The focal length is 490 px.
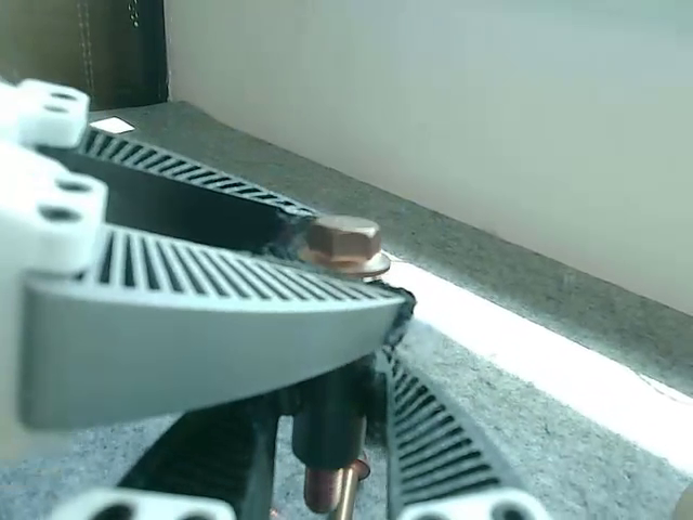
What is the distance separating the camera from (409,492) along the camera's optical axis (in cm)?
7.8

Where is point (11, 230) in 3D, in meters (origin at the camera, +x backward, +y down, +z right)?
(-0.053, -0.003, -0.038)

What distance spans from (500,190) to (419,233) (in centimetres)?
9.1

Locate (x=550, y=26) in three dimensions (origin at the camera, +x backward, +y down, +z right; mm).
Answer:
(-409, -196, 160)

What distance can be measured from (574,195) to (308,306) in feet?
1.39

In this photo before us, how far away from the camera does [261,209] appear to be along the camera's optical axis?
0.397ft

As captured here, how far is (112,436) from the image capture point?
243 mm

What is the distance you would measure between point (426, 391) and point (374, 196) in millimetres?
450

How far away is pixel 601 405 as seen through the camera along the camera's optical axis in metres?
0.31

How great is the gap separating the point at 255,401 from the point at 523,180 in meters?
0.42

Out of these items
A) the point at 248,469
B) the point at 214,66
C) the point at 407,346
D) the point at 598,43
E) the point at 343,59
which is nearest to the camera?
the point at 248,469

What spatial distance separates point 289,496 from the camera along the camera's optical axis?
229 millimetres

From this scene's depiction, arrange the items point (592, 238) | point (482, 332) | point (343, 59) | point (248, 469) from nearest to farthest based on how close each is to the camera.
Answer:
point (248, 469) → point (482, 332) → point (592, 238) → point (343, 59)

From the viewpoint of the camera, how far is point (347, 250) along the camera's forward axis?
4.20 inches

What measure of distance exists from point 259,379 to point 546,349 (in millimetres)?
317

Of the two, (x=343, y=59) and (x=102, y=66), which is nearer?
(x=343, y=59)

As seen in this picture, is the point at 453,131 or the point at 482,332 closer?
the point at 482,332

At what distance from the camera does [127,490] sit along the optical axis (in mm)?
73

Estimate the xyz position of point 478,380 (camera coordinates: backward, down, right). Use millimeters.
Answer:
(-313, 77, 76)

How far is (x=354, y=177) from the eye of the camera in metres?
0.58

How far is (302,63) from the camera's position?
22.70 inches

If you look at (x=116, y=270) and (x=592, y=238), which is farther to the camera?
(x=592, y=238)

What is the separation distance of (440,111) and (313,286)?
44.4 cm
